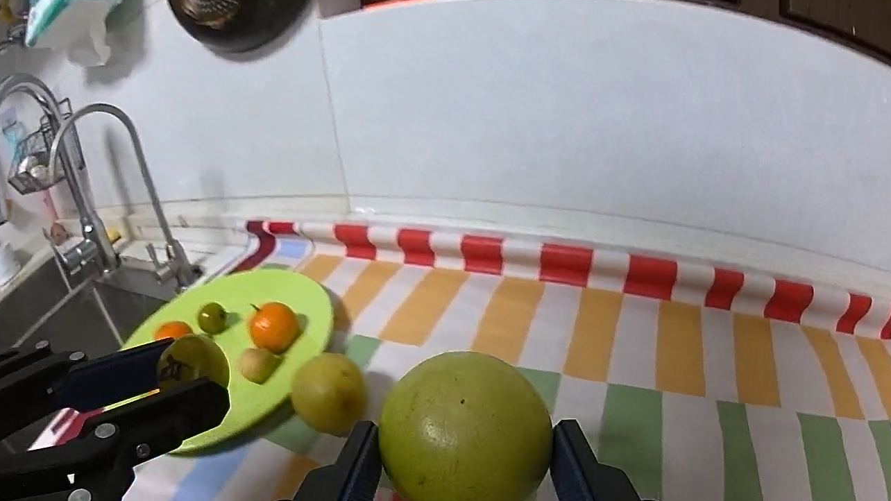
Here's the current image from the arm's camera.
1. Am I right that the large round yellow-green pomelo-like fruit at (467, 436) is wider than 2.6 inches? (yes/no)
no
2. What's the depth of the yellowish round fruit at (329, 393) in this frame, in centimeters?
about 23.4 centimeters
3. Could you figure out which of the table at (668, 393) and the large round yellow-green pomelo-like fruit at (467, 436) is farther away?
the table
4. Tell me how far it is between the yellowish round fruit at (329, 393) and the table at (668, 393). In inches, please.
about 8.6 inches
